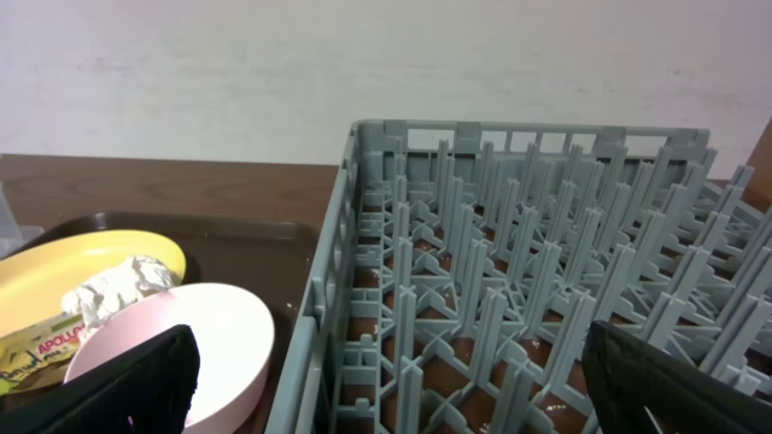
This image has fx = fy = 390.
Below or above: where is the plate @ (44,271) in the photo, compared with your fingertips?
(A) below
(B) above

B

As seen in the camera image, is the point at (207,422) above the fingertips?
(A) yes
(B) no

B

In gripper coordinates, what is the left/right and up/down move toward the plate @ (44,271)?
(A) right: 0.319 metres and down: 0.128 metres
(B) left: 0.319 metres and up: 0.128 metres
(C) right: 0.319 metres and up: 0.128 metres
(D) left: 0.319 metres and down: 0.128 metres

D

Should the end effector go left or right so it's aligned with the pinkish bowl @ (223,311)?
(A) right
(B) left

B

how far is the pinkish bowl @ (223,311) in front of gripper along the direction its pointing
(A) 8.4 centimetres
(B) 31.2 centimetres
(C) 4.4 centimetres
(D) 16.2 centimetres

D

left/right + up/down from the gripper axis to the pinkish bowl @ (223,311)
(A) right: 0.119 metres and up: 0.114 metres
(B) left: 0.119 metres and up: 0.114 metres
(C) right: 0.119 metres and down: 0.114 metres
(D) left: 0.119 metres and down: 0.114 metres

D

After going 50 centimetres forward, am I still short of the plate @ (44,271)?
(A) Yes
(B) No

B

